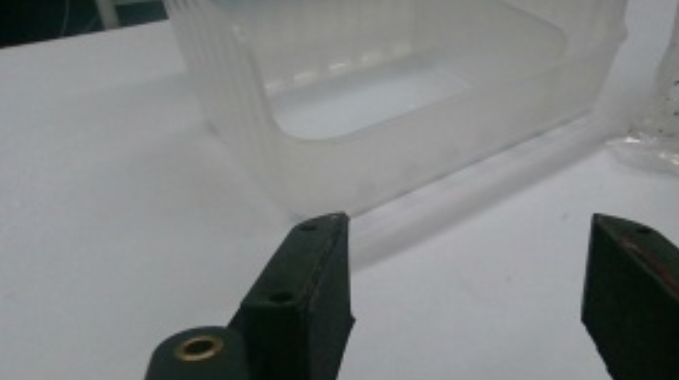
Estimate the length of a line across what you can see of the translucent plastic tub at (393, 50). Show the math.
True span ≈ 22.7 cm
Opposite edges: (189, 72), (606, 72)
Span in pixels = 606 - 189 = 417 px
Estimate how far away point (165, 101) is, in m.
0.319
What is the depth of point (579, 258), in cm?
24.3
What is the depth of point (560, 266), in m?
0.239
